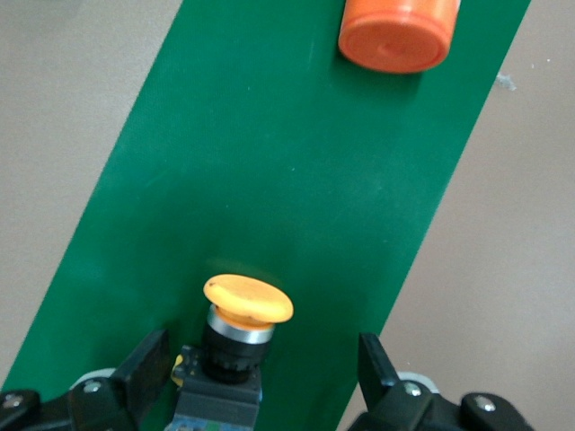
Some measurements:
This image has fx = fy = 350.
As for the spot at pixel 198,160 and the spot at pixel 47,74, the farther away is the spot at pixel 47,74.
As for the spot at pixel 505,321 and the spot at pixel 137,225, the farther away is the spot at pixel 505,321.
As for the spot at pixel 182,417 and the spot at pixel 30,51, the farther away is the spot at pixel 30,51.
